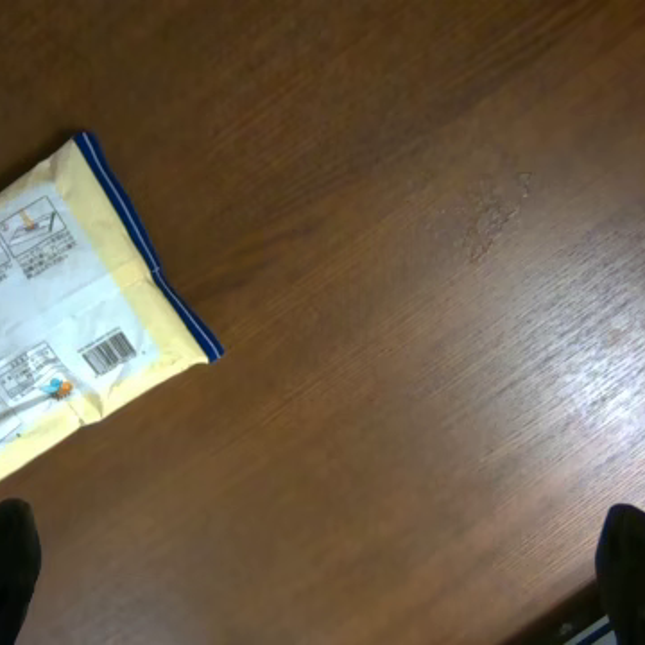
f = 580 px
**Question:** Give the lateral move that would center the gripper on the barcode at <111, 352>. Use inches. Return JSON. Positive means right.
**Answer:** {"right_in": -4.3}

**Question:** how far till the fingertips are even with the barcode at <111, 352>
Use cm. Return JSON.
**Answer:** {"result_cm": 20.3}

